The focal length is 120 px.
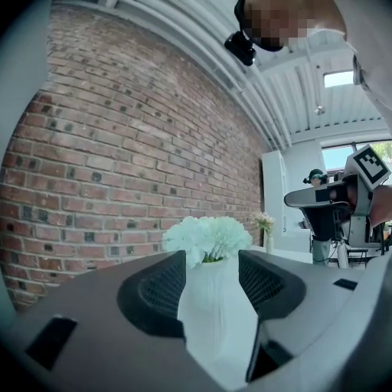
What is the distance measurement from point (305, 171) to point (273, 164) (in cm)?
129.2

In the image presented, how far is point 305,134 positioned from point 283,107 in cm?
107.6

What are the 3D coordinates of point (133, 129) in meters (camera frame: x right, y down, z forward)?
(-0.312, -0.320, 0.487)

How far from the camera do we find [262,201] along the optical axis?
1.49 meters

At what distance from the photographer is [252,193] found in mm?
1276

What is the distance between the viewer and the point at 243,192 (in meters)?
1.12

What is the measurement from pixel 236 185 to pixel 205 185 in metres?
0.42

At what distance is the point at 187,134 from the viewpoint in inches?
27.59

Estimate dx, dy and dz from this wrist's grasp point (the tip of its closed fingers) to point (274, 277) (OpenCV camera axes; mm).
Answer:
(21, -5, -61)

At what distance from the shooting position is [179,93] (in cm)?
66.0

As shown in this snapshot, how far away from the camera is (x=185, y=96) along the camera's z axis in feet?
2.28

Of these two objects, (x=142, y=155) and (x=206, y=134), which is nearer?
(x=142, y=155)

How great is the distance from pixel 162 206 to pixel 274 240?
1394 millimetres

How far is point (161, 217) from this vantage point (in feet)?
1.87

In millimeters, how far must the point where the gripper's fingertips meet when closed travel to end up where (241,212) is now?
1062

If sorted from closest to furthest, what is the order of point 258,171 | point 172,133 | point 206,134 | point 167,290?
point 167,290 → point 172,133 → point 206,134 → point 258,171

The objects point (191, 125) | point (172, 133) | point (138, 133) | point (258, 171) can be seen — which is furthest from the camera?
point (258, 171)

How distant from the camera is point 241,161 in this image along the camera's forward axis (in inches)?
45.56

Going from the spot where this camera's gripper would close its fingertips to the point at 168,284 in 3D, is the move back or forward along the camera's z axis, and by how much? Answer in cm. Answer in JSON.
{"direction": "back", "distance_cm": 4.0}

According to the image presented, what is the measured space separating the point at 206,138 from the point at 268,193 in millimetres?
1109

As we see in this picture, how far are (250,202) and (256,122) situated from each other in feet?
4.43

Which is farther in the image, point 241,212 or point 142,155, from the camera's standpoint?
point 241,212

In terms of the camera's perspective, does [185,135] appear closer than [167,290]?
No

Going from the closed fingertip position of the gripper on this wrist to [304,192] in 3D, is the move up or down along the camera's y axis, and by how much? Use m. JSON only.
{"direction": "up", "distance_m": 0.058}

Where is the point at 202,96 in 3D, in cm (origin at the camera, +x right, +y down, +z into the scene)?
(4.0, -86.2, 81.8)

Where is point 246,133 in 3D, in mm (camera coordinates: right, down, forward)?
(664, -844, 1335)

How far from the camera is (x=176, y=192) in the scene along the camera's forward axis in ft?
2.08
